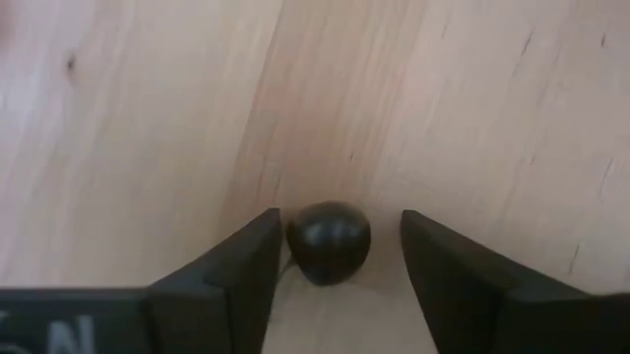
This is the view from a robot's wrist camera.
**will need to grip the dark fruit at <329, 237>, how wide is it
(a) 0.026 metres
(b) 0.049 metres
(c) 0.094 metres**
(a)

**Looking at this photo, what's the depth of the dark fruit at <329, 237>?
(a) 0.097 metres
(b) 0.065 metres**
(a)

